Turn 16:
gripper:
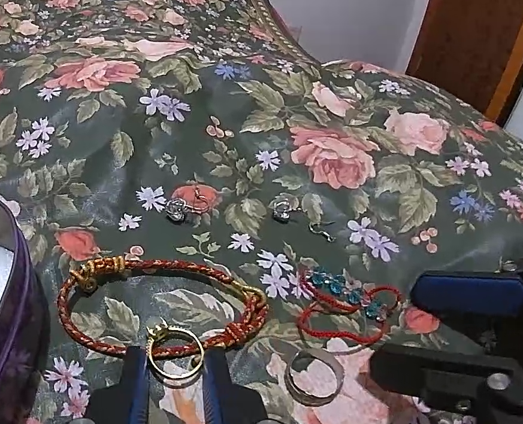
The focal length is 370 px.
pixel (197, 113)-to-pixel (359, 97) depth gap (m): 0.067
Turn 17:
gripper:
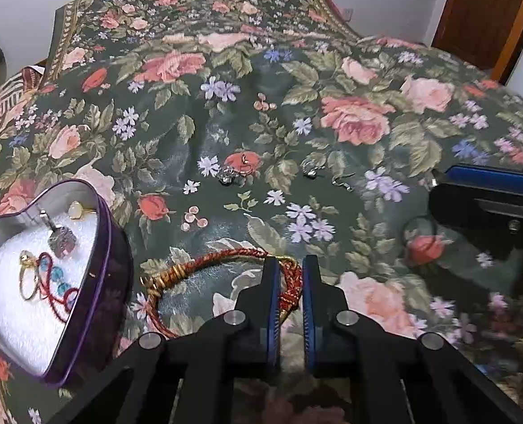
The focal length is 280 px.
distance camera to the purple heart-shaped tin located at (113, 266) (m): 0.110
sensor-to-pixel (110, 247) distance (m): 0.110
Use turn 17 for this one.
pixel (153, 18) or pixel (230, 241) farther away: pixel (153, 18)
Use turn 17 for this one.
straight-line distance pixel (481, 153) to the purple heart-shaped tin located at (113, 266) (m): 0.217
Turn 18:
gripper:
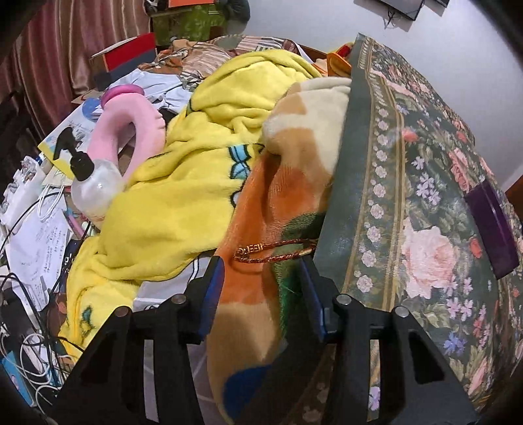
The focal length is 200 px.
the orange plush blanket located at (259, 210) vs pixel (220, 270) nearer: pixel (220, 270)
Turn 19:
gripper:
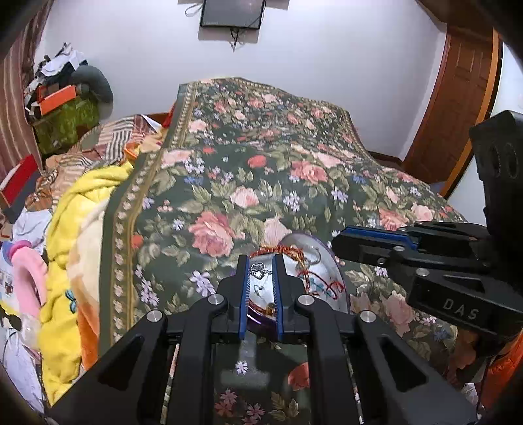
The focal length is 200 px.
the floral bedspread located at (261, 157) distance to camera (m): 0.296
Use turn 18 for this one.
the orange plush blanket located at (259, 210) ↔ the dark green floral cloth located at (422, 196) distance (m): 0.142
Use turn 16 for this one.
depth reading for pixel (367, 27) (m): 1.900
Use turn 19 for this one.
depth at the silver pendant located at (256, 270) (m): 0.155
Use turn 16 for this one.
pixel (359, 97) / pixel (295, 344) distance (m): 0.213
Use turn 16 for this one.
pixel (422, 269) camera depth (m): 0.170
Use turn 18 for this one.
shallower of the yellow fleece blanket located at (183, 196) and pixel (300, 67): yellow fleece blanket located at (183, 196)
